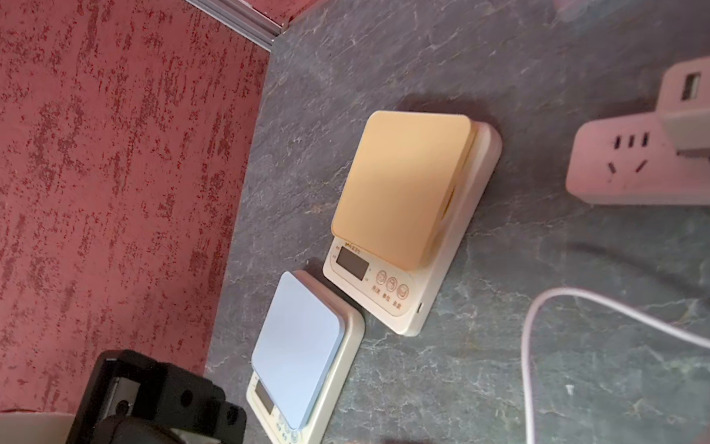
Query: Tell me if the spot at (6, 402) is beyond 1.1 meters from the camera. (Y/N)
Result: N
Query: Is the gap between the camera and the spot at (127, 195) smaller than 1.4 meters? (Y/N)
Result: Y
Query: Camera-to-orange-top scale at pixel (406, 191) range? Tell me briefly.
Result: Depth: 0.359 meters.
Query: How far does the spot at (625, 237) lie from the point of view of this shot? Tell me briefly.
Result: It's roughly 0.269 meters from the lens.
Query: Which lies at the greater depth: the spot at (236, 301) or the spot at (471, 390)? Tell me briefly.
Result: Looks like the spot at (236, 301).
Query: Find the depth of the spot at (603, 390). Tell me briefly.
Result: I'd estimate 0.253 meters.
